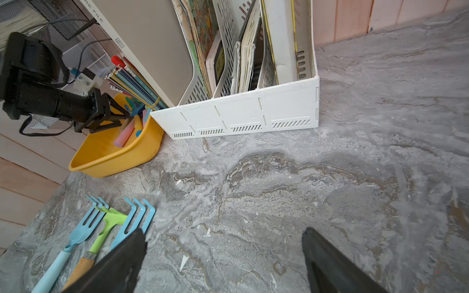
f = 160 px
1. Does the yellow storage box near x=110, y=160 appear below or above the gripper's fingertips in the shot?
above
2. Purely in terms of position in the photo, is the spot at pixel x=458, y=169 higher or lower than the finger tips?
higher
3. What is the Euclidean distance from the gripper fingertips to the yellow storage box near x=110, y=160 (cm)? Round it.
39
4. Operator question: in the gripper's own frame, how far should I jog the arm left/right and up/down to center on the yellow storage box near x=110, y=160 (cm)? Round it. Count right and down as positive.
[-27, 11]
